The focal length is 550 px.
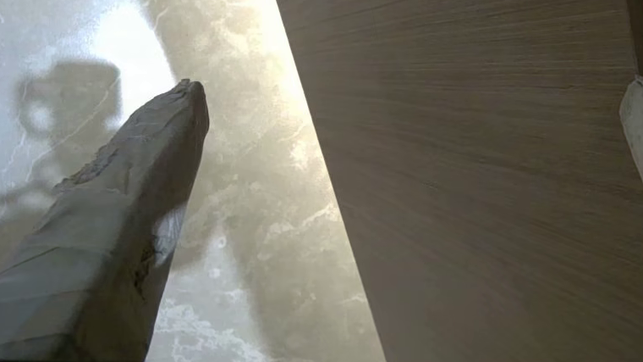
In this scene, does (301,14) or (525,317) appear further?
(301,14)

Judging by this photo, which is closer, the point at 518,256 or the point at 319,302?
the point at 518,256

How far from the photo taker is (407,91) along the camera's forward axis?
8.67 inches

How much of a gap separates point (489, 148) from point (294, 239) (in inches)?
17.74

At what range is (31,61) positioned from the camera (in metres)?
0.509

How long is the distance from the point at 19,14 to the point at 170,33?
128mm

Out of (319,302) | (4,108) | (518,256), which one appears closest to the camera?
(518,256)

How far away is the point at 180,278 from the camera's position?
58.4 centimetres

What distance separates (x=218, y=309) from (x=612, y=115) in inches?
20.84

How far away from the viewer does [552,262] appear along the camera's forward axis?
170 millimetres

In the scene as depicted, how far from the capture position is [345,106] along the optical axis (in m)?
0.292

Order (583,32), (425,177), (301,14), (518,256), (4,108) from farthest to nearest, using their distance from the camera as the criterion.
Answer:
1. (4,108)
2. (301,14)
3. (425,177)
4. (518,256)
5. (583,32)

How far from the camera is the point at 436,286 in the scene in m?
0.269

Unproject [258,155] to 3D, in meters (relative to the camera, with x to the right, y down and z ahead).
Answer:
(-0.066, -0.028, 0.590)

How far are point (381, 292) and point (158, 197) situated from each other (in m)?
0.283

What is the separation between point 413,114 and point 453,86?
1.52 inches

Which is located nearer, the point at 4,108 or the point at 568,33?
the point at 568,33

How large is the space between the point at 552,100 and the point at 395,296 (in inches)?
8.42

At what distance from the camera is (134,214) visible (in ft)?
0.282

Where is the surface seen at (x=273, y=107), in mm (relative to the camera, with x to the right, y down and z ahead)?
(-50, -80, 588)

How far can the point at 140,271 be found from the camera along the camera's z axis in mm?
87

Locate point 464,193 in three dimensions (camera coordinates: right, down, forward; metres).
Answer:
(0.055, 0.005, 0.208)

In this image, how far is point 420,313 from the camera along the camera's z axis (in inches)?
12.00
